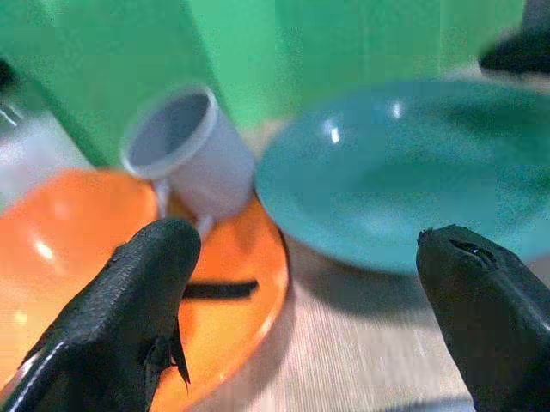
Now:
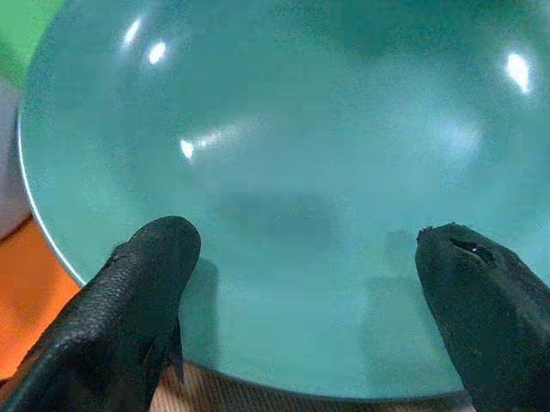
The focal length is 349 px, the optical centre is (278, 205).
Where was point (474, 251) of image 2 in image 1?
on the gripper
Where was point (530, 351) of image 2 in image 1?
on the gripper
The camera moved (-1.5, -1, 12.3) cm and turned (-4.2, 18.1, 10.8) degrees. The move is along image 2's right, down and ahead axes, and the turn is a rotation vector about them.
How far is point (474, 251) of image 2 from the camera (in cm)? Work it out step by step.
In image 1: it moves with the camera, so can't triangulate
Depth by eye ≈ 7.9 cm
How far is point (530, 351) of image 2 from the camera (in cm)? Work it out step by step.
In image 1: it moves with the camera, so can't triangulate
Depth by eye ≈ 5.9 cm
